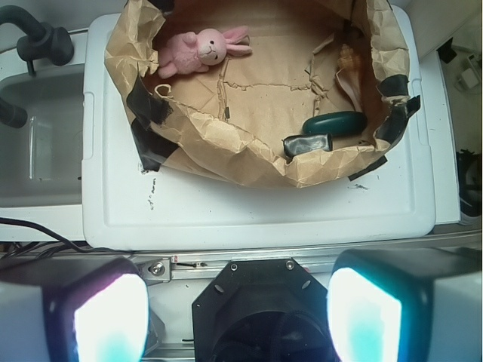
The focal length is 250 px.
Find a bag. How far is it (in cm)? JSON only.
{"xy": [216, 124], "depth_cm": 17.0}
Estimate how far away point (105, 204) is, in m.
0.278
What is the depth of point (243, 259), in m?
0.271
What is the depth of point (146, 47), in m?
0.201
